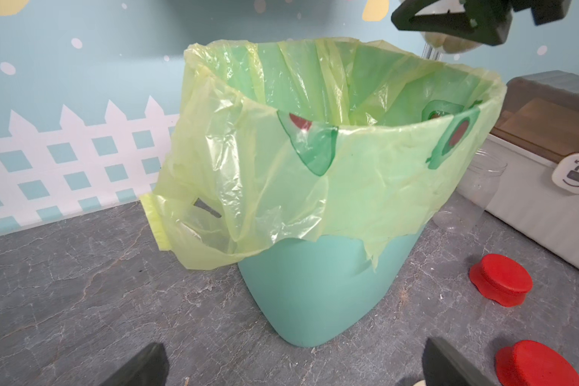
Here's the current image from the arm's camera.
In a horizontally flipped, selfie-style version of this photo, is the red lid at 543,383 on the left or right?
left
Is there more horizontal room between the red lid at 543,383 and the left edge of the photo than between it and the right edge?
yes
